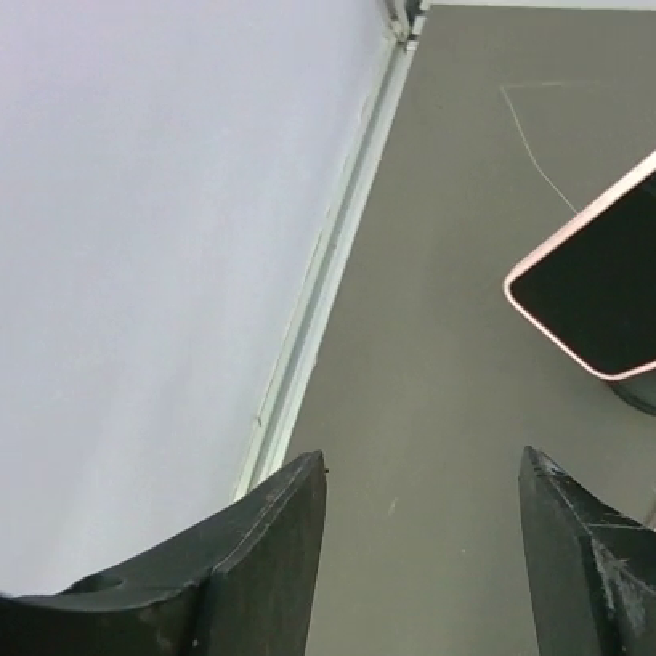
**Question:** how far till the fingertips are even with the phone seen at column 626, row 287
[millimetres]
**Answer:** 113 millimetres

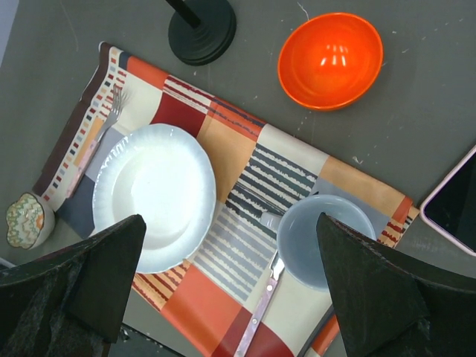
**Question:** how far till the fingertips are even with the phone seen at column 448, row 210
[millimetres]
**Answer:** 88 millimetres

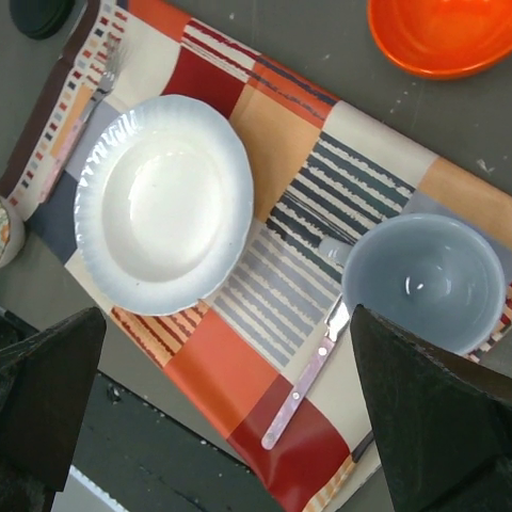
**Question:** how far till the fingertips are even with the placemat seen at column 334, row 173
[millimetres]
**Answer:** 202 millimetres

